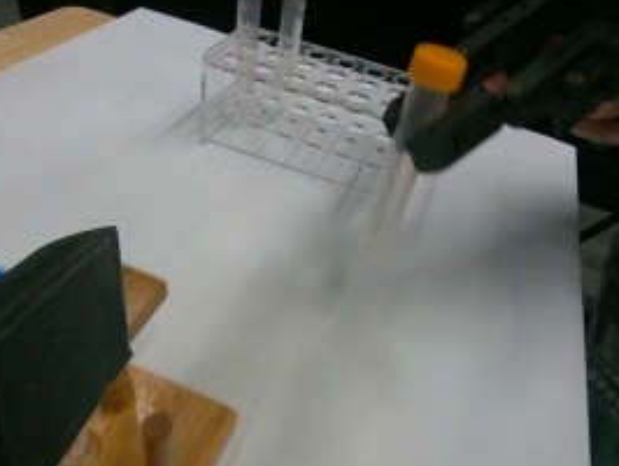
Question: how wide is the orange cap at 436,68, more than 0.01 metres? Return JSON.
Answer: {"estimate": true}

